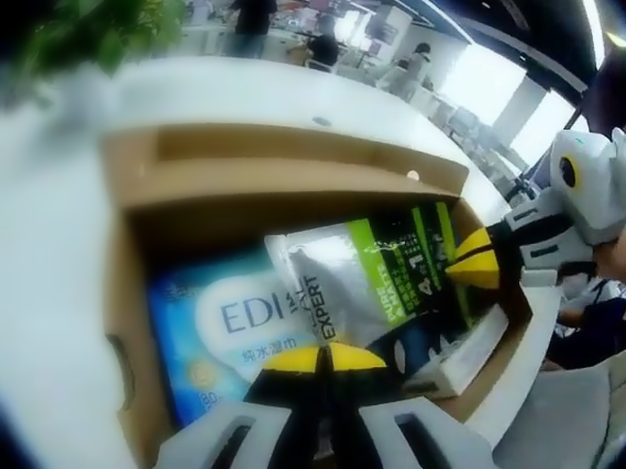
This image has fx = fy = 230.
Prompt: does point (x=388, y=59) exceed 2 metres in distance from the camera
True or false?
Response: true

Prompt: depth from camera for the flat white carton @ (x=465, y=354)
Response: approx. 0.122 metres

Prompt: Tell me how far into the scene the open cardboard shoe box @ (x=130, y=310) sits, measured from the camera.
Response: approx. 0.077 metres

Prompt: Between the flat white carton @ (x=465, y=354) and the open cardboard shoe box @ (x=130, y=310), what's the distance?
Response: approx. 0.203 metres

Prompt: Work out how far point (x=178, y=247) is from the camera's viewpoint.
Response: approx. 0.119 metres

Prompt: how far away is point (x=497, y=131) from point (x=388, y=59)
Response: approx. 2.547 metres

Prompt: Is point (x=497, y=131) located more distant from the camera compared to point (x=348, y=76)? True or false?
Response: true

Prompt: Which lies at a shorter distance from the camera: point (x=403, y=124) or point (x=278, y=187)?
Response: point (x=278, y=187)

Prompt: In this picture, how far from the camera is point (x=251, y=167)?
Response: approx. 0.189 metres

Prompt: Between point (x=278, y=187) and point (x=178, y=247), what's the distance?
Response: approx. 0.068 metres

